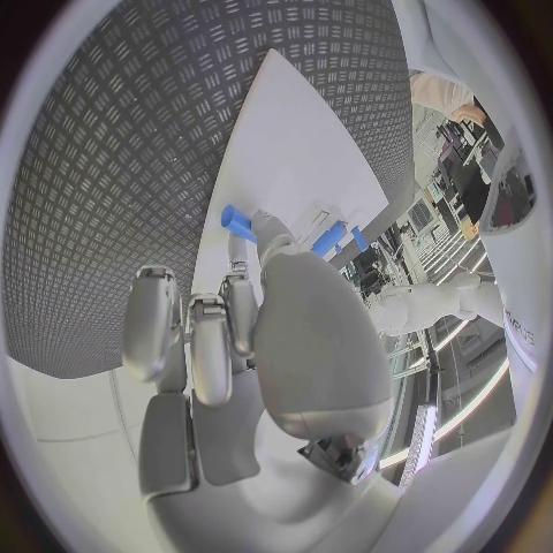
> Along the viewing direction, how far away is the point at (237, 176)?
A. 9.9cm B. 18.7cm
A. 9.9cm
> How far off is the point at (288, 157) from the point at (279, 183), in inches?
0.8in
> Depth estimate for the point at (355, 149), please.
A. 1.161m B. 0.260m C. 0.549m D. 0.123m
D. 0.123m
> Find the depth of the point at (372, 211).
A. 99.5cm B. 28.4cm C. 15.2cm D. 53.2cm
B. 28.4cm
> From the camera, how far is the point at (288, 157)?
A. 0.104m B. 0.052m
A. 0.104m
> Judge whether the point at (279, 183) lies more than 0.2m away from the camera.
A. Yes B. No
B. No
